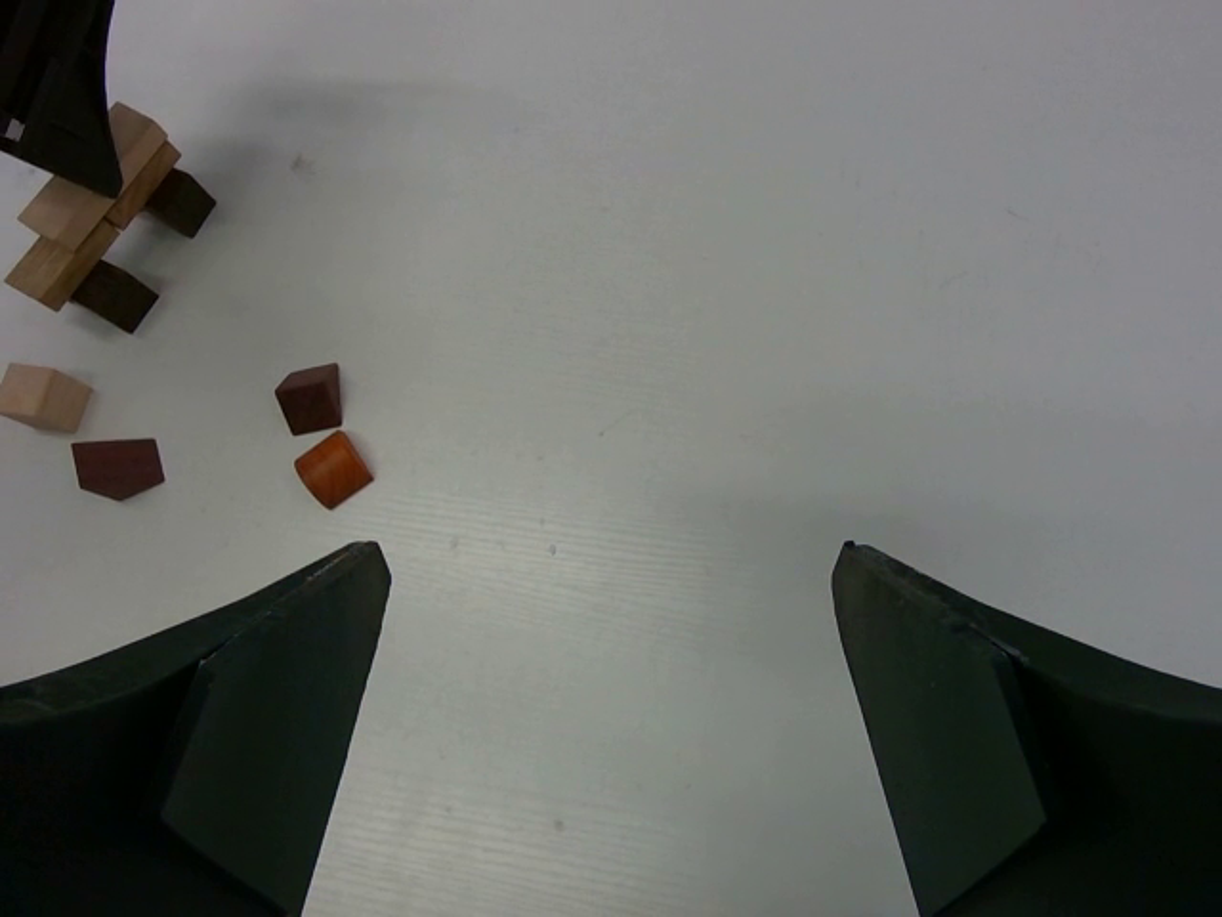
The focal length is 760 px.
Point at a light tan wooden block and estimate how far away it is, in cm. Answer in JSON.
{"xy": [41, 396], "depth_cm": 41.5}
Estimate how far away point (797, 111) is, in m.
0.456
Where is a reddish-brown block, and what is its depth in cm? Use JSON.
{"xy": [308, 396], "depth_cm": 41.2}
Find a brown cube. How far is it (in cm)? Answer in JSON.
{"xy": [333, 469], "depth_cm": 39.9}
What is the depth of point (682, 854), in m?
0.340
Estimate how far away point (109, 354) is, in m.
0.453
